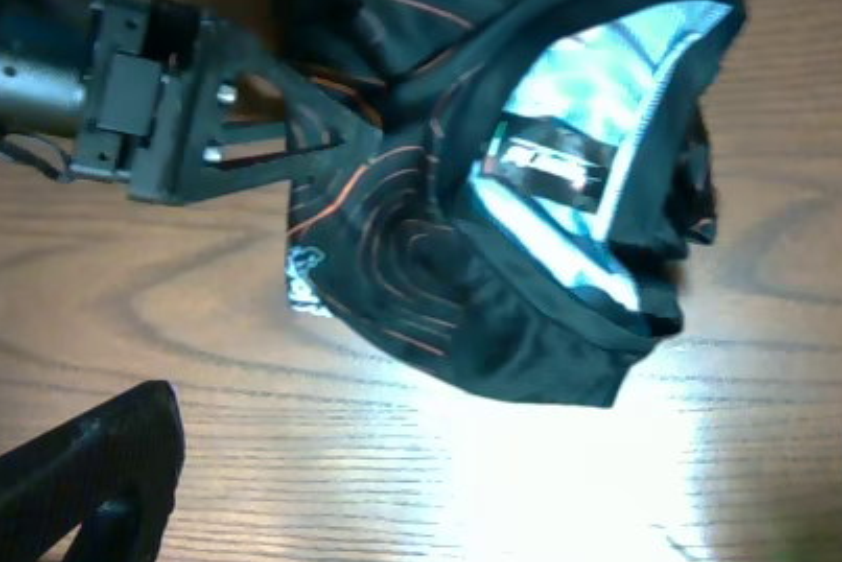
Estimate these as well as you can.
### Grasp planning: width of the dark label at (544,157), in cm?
Around 3 cm.

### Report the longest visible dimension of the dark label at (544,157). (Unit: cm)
Around 5 cm.

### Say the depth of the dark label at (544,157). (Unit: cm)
Around 29 cm.

